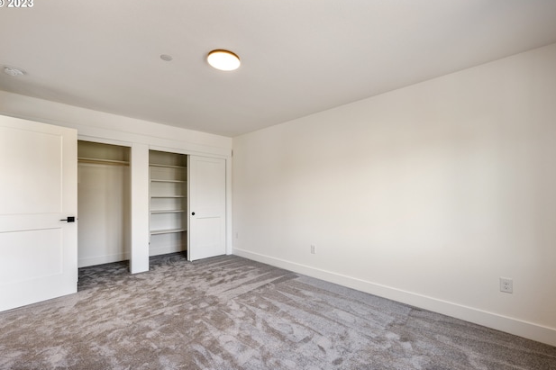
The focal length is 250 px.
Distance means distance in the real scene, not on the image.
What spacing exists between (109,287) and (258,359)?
2.54 metres

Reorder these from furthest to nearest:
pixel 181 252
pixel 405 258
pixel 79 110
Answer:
pixel 181 252
pixel 79 110
pixel 405 258

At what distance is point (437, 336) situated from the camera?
6.94 ft

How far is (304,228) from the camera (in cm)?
389

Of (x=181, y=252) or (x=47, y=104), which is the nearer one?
(x=47, y=104)

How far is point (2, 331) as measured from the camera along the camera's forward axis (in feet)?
7.28

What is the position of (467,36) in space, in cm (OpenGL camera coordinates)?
(150, 118, -195)

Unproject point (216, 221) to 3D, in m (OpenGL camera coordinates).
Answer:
(-1.25, -0.74, -5.06)

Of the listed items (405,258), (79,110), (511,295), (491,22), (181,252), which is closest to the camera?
(491,22)

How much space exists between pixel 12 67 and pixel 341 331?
3995 millimetres

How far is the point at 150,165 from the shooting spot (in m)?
4.73

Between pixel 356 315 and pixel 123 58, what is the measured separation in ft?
10.9

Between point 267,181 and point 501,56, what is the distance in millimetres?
3368

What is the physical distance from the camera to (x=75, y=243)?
3.14m

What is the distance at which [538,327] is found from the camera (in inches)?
80.0

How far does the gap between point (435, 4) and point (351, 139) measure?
71.0 inches

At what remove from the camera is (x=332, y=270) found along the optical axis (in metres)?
3.49

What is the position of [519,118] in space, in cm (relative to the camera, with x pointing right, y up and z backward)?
(214, 59, -215)

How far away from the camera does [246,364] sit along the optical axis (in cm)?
178

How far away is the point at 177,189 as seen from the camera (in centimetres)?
541

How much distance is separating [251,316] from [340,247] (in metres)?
1.54

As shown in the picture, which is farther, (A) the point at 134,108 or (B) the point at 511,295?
(A) the point at 134,108

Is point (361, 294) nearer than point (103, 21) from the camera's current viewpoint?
No
